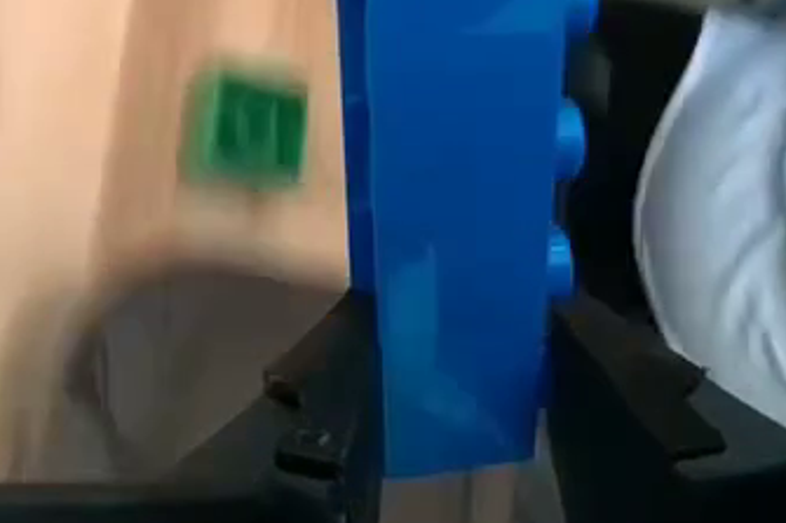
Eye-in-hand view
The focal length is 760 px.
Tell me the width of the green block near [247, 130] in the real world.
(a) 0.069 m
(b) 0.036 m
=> b
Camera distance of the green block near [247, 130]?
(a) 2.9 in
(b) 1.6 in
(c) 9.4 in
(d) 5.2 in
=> c
